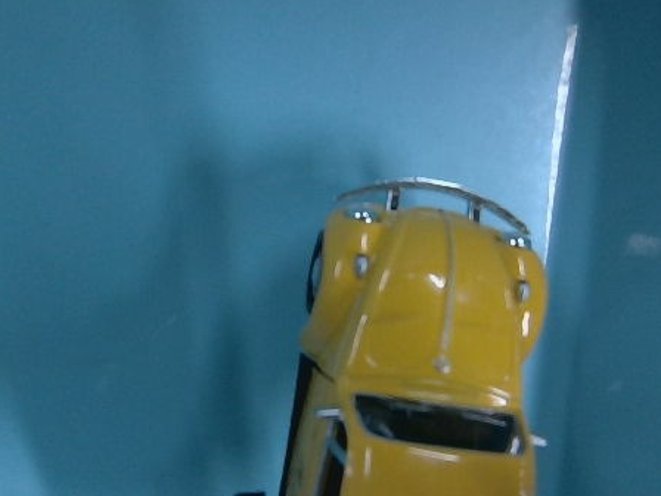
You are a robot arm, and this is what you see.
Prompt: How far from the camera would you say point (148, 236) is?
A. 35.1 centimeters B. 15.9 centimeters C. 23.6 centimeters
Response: B

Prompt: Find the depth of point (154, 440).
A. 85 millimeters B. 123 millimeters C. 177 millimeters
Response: C

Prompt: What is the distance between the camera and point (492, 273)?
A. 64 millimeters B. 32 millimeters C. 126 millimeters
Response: C

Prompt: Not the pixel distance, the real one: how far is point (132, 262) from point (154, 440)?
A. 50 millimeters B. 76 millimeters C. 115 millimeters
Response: A

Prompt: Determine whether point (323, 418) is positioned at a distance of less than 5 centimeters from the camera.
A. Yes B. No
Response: B

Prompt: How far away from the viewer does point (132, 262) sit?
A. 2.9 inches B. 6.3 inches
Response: B

